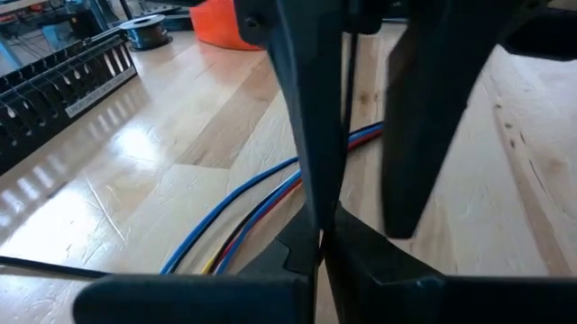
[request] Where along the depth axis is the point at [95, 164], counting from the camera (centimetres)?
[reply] It's roughly 22.1 centimetres from the lens.
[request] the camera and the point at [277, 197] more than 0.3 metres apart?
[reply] No
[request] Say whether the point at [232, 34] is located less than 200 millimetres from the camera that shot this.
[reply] No
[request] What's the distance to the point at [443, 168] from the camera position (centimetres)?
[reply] The depth is 17.6 centimetres.
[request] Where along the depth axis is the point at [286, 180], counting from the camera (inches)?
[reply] Close to 7.1 inches.
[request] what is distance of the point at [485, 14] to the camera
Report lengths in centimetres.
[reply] Estimated at 6.8 centimetres.
